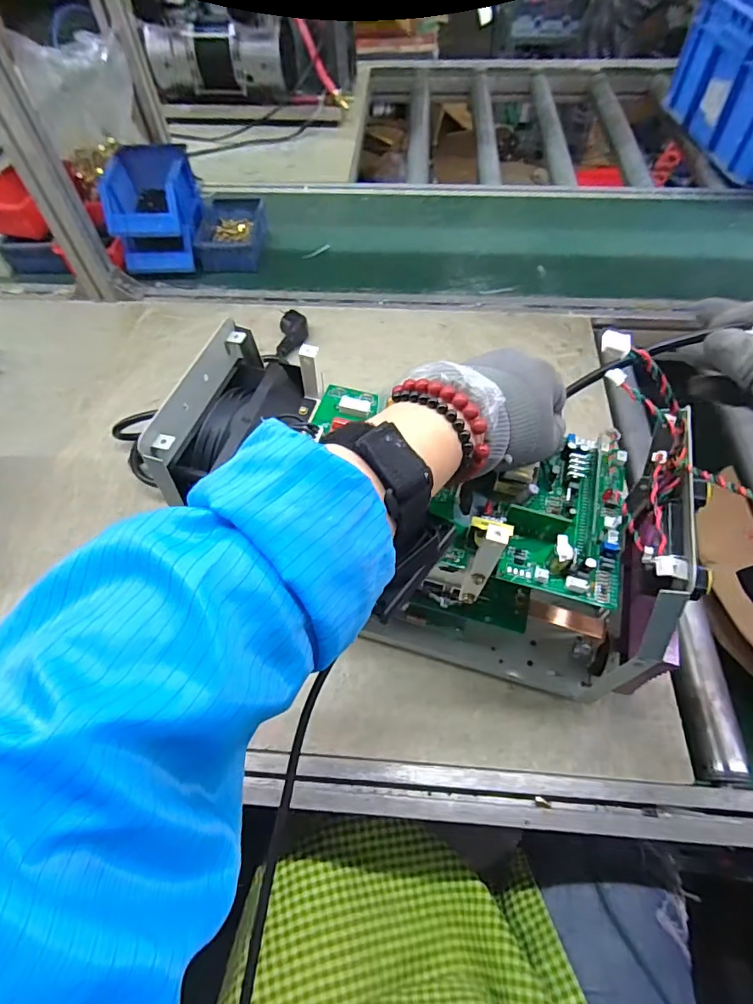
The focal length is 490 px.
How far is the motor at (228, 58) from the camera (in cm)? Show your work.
Endpoints: (149, 63), (295, 57)
Real size ≈ 31.1 cm
Apparent size = sqrt((295 - 149)^2 + (63 - 57)^2) = 146 px
Distance from the camera = focal length * real size / apparent size = 490 * 31.1 / 146 = 104.4 cm
